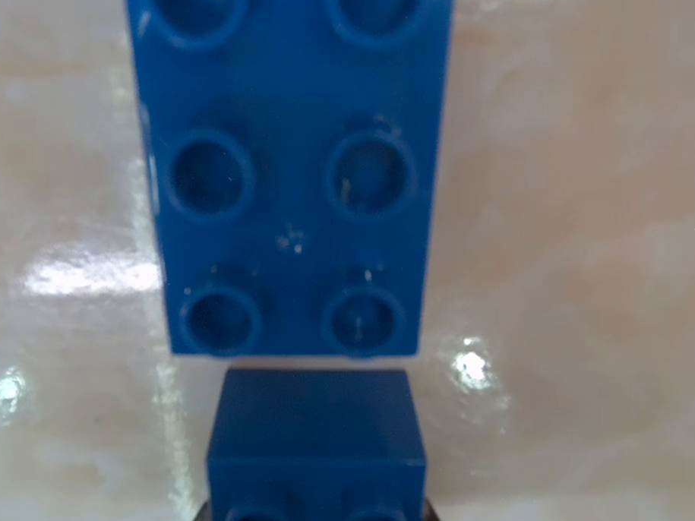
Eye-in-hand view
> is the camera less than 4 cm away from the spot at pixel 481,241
No.
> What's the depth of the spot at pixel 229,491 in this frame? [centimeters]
In camera coordinates, the spot at pixel 229,491 has a depth of 7.2 cm.
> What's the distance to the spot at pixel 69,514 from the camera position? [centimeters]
The depth of the spot at pixel 69,514 is 10.2 cm.
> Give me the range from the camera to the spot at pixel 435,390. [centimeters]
From where the picture was taken, the spot at pixel 435,390 is about 9.4 cm away.
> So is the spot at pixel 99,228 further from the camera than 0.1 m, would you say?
No.
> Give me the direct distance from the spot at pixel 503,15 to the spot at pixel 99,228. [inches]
In the real scene, the spot at pixel 503,15 and the spot at pixel 99,228 are separated by 2.6 in, point to point.
